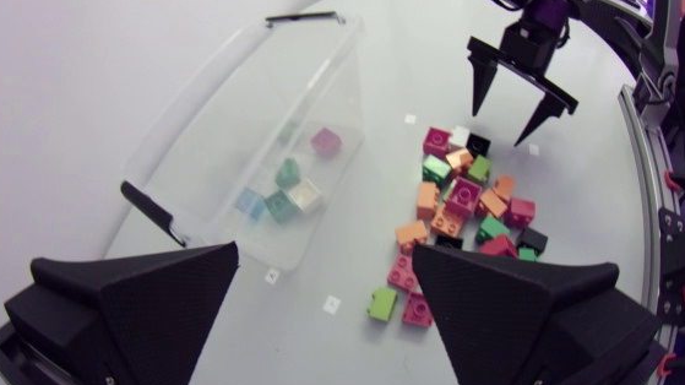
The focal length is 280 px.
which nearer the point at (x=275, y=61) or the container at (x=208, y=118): The container at (x=208, y=118)
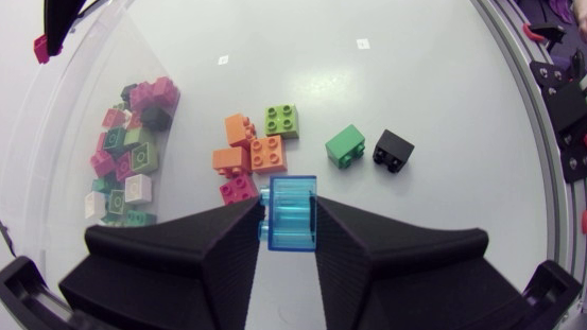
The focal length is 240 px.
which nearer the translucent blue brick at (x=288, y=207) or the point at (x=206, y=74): The translucent blue brick at (x=288, y=207)
